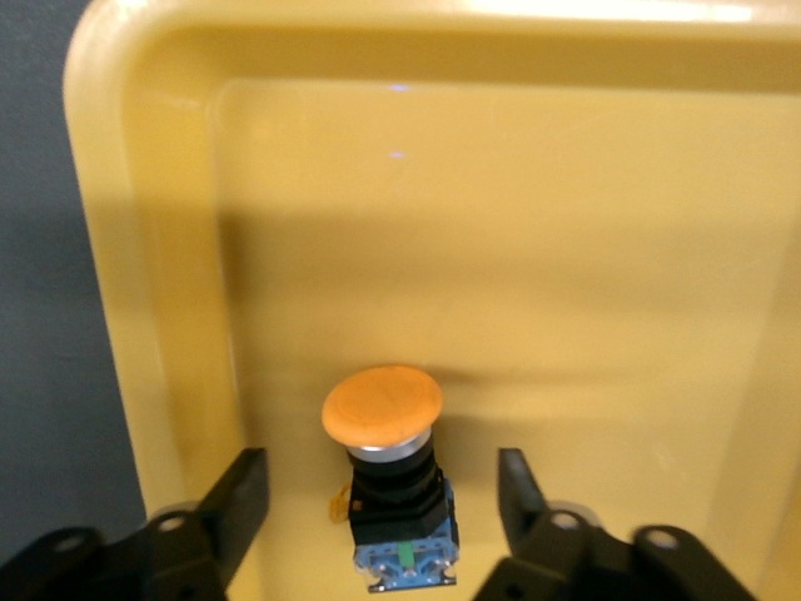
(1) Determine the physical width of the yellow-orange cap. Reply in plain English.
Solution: That'd be about 3.8 cm.
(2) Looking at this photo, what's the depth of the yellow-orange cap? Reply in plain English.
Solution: Maybe 15.4 cm.
